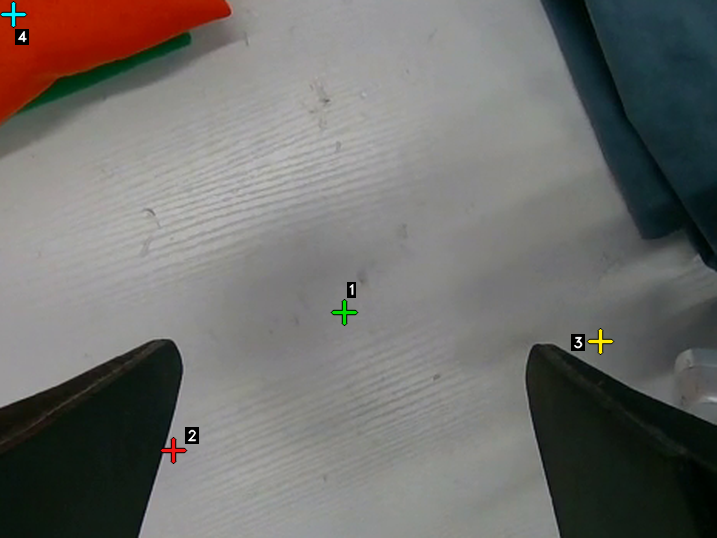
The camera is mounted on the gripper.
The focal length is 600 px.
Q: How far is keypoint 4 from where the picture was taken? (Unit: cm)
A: The distance from the camera to keypoint 4 is 21.3 cm.
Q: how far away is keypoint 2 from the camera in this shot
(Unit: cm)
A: Along the camera's viewing axis, keypoint 2 is 29.0 cm out.
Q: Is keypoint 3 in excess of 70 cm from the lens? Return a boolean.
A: false
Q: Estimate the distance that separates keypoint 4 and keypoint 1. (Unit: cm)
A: In the real scene, keypoint 4 and keypoint 1 are separated by 17.7 cm, point to point.
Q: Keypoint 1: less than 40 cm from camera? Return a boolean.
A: true
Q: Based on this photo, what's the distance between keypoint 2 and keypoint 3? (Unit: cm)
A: As the crow flies, keypoint 2 to keypoint 3 is 22.2 cm.
